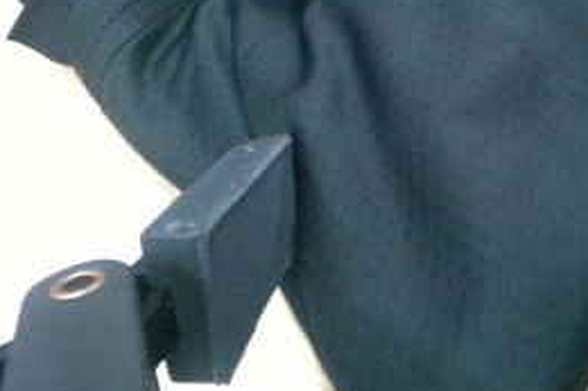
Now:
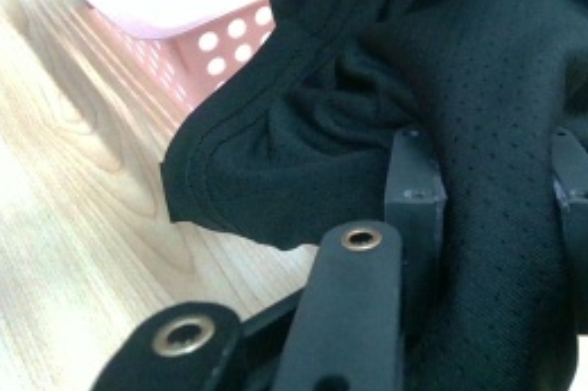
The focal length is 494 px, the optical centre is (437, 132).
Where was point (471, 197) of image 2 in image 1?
moved
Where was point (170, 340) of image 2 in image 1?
on the gripper
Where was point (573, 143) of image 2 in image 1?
on the gripper
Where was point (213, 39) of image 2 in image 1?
out of view
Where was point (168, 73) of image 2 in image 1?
out of view
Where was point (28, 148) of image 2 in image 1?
out of view
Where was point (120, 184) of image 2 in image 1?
out of view
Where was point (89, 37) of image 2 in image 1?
out of view
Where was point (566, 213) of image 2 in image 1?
on the gripper
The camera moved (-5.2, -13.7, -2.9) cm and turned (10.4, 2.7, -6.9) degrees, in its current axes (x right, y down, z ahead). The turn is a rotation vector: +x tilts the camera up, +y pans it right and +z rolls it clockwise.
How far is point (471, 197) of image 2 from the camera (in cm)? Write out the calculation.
In image 1: it moved, so can't triangulate
Estimated depth ≈ 7.8 cm
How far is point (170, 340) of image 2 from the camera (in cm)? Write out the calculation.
In image 1: it moves with the camera, so can't triangulate
Estimated depth ≈ 5.5 cm
